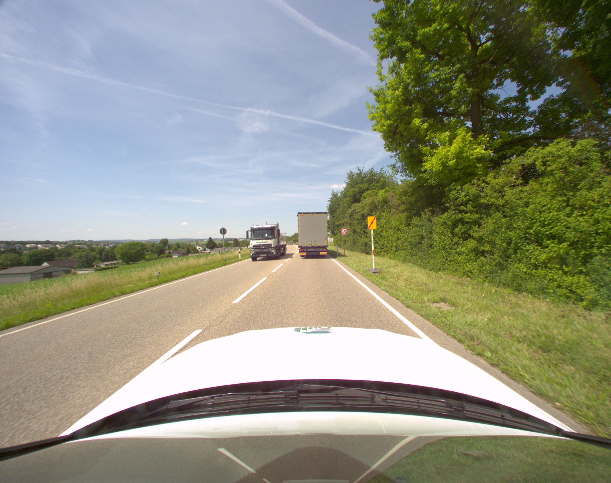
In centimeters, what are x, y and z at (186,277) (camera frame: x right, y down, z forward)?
(-633, 189, 1171)

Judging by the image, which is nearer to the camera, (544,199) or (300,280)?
(544,199)

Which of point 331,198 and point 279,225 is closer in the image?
point 279,225

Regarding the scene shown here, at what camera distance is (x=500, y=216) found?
692cm

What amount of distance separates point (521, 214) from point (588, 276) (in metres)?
2.35

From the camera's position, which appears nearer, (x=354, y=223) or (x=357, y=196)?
(x=354, y=223)

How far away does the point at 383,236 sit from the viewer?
17310mm

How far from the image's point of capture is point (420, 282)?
7661mm

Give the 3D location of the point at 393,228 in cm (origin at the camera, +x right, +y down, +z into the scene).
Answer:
(562, -75, 1541)

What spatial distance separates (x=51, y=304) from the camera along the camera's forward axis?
7.48 m

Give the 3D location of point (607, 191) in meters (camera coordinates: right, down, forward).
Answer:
(5.76, -0.92, 4.42)

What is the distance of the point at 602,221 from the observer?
4375 mm

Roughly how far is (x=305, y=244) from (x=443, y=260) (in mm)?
11326

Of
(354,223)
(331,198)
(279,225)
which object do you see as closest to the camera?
(279,225)

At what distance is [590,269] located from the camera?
4553 mm

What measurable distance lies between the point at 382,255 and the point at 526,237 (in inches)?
439

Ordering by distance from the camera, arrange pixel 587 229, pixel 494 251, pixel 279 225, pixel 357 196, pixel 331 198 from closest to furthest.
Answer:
pixel 587 229, pixel 494 251, pixel 279 225, pixel 357 196, pixel 331 198

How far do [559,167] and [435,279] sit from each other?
13.8ft

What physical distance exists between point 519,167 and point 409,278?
4.67 m

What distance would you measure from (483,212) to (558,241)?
3224 millimetres

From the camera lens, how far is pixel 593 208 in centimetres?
483

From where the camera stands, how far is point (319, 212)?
62.5 feet

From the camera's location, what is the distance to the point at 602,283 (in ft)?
13.7
